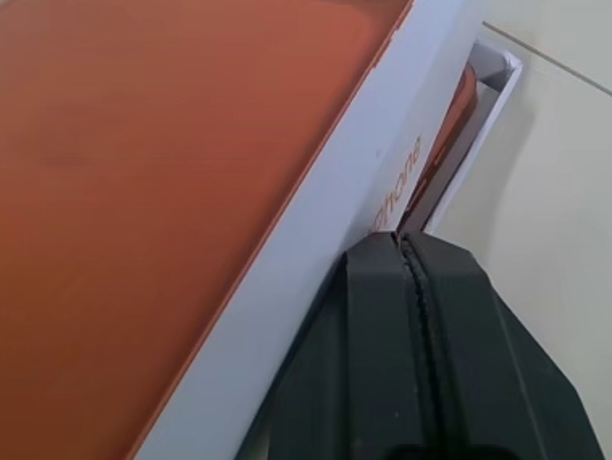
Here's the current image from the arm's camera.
What's the 3D distance the spot at column 317, row 89 to the spot at column 155, row 443?

6.2 centimetres.

I'm trying to figure out how much farther back the spot at column 317, row 89 is than the spot at column 333, row 239. Any idea?

2.1 centimetres.

Is the spot at column 70, row 202 nearer than 6 centimetres to the camera or not? Return a boolean.

False

What's the depth to the spot at column 370, row 257?

8.6 centimetres.

Compute the depth of the spot at column 155, row 443 in camera coordinates.

6.9 centimetres.

How far apart, point to point, are the spot at column 70, row 202 and the spot at column 396, row 113?

5.2 centimetres.

